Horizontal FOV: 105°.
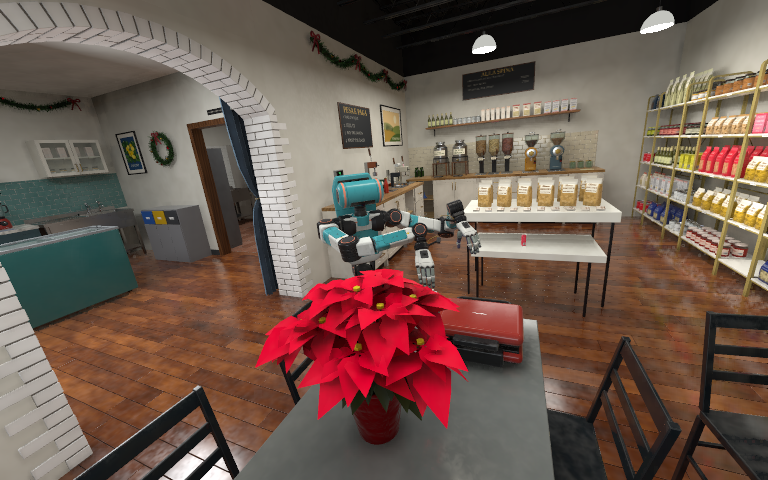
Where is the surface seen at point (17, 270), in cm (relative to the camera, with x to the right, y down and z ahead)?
(-370.3, 30.8, 302.8)

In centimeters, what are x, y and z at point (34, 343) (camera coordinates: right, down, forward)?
(-170.9, 50.6, 146.6)

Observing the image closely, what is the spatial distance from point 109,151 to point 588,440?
7818mm

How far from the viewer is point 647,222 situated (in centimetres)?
484.7

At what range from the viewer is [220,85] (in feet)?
8.28

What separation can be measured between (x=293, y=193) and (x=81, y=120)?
5118 mm

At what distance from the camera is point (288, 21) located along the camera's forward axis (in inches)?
118.27

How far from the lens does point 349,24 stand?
13.363ft

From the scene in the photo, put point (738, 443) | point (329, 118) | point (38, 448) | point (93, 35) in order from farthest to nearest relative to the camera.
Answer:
point (329, 118), point (93, 35), point (38, 448), point (738, 443)

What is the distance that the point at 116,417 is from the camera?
1929mm

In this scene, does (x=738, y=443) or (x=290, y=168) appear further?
(x=290, y=168)

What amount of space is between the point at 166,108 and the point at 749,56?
7426mm

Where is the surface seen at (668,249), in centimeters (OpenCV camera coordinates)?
(353.3, 11.8, 372.1)

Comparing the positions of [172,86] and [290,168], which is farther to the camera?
[172,86]

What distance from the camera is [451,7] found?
510.0 centimetres

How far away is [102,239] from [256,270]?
1.78 metres

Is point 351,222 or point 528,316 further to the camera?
point 528,316

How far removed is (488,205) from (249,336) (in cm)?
255.8

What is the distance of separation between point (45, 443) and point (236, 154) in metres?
2.41

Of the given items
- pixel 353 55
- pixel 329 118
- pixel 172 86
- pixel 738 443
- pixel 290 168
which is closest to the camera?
pixel 738 443

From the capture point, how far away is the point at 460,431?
0.80 metres

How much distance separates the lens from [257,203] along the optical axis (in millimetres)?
3235

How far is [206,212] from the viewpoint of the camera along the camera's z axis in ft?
16.67
